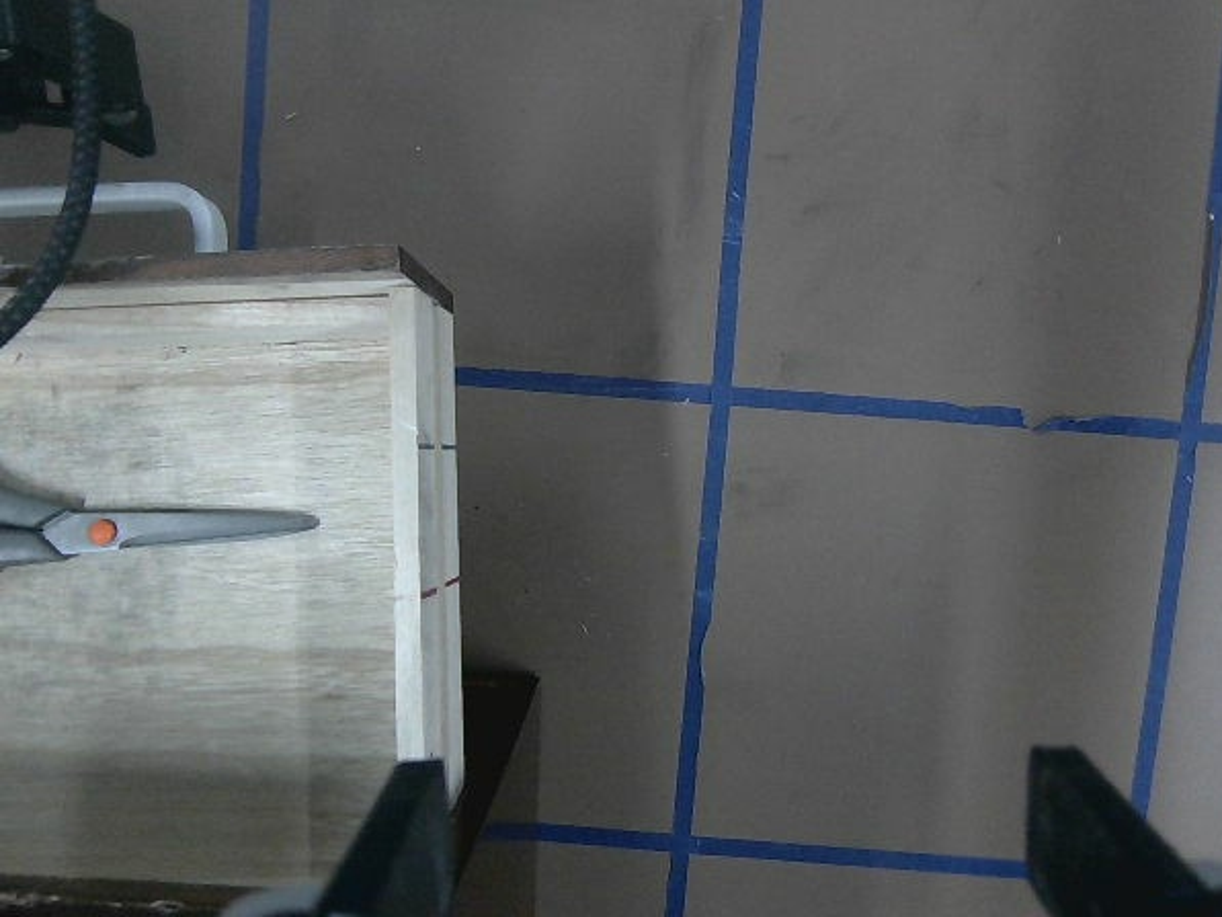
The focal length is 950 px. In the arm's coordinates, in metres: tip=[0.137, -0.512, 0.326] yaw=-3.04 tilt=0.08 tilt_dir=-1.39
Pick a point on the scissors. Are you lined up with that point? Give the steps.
Scissors: at (37, 528)
Where the gripper would land: (693, 522)
Gap right in the image: about -0.257 m
Gap up in the image: about 0.018 m
Image right, in the arm's axes = (cos(yaw), sin(yaw)) = (cos(-3.04), sin(-3.04)) = (-0.995, -0.101)
Image up, in the arm's axes = (-sin(yaw), cos(yaw)) = (0.101, -0.995)
Move = gap right * image right + gap up * image up = -0.257 * (-0.995, -0.101) + 0.018 * (0.101, -0.995) = (0.258, 0.008) m
Goal = tip + move = (0.137, -0.512) + (0.258, 0.008) = (0.395, -0.504) m
Distance to move = sqrt(0.258^2 + 0.008^2) = 0.258 m
Lined up (within 0.02 m)? 0.258 >= 0.02, so no
